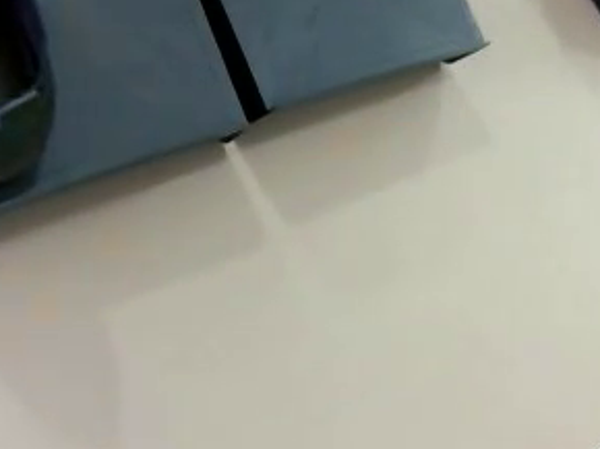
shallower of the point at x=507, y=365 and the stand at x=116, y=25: The stand at x=116, y=25.
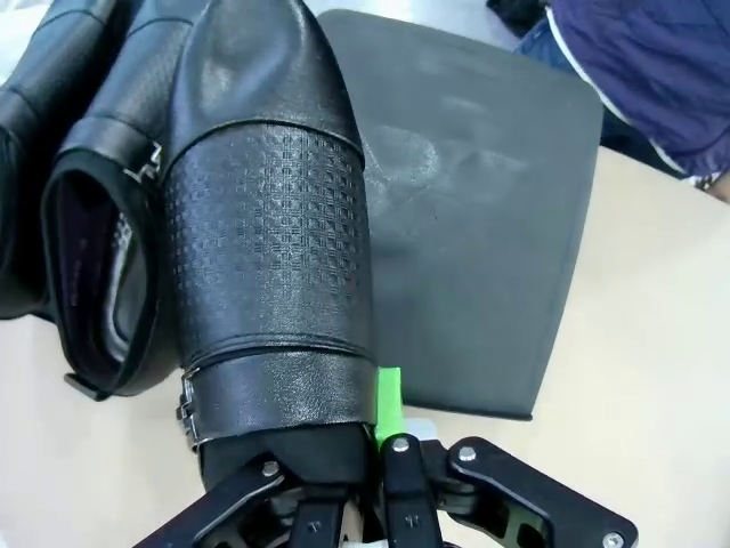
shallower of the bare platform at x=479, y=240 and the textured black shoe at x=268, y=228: The textured black shoe.
